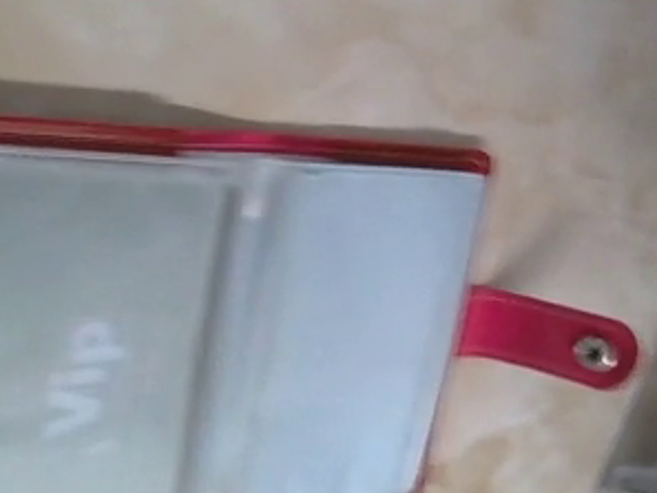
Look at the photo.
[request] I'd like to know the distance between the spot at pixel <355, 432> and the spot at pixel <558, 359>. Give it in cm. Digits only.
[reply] 6.8
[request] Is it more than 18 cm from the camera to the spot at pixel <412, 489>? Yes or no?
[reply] Yes.
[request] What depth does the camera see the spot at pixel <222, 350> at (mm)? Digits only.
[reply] 192
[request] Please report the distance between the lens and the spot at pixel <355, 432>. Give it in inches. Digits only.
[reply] 9.0
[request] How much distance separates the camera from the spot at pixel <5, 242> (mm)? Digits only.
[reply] 155
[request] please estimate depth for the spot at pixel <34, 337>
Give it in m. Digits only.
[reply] 0.164
